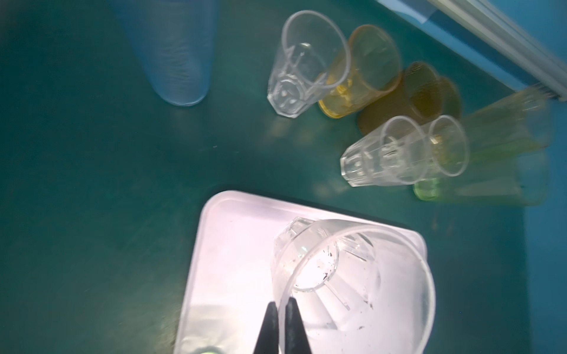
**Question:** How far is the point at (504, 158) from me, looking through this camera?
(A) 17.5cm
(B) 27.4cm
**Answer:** B

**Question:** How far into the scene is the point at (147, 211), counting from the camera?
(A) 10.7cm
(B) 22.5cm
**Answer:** B

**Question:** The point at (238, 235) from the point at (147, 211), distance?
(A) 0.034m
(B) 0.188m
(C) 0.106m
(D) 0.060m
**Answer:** C

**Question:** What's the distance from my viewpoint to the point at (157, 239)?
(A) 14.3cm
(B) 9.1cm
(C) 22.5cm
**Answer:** C

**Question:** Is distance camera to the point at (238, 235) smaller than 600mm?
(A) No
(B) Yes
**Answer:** B

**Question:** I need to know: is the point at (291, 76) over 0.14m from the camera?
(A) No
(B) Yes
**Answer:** B

